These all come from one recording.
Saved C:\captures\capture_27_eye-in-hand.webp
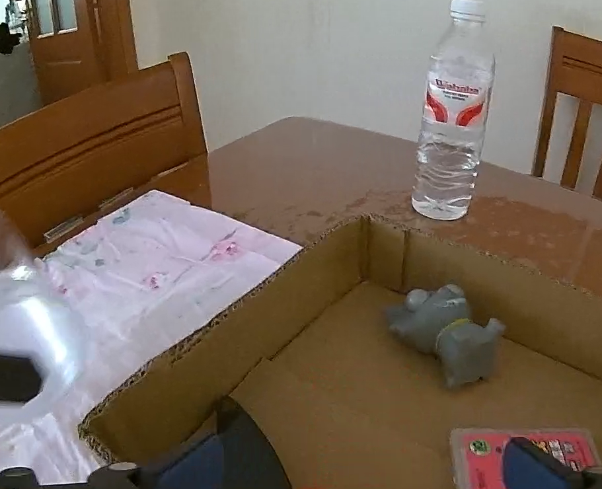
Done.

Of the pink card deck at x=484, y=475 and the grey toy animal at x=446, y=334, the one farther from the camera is the grey toy animal.
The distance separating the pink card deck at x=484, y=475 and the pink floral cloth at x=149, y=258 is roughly 347 millimetres.
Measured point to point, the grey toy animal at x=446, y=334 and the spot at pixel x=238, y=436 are 136 millimetres apart.
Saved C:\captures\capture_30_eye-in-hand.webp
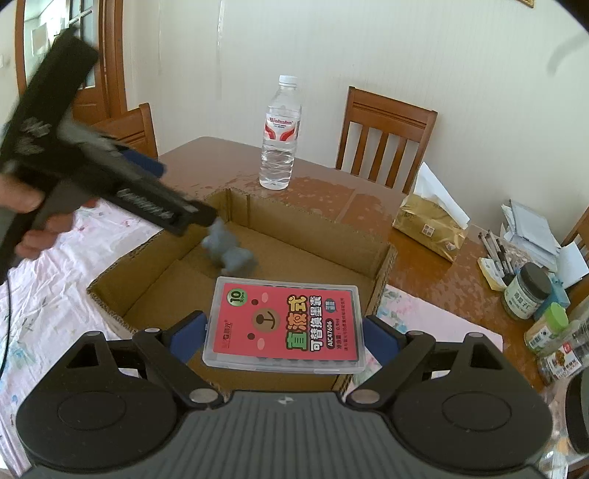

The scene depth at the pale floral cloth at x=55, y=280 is 301 millimetres.
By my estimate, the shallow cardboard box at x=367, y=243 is 334 millimetres from the camera.
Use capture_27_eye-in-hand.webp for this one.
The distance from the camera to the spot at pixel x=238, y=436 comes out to 255 millimetres.
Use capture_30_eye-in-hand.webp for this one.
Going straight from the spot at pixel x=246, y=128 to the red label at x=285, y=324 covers 1436 millimetres.
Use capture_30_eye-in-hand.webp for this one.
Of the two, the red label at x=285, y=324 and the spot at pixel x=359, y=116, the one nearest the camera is the red label at x=285, y=324.
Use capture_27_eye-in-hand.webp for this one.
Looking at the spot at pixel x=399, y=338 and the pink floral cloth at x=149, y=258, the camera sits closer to the spot at pixel x=399, y=338.
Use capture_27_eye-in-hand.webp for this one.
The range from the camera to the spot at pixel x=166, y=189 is 581 millimetres.
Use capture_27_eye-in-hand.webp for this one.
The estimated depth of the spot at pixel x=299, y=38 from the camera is 1450 millimetres.
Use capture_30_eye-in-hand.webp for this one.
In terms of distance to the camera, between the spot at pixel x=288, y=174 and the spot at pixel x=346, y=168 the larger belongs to the spot at pixel x=346, y=168.
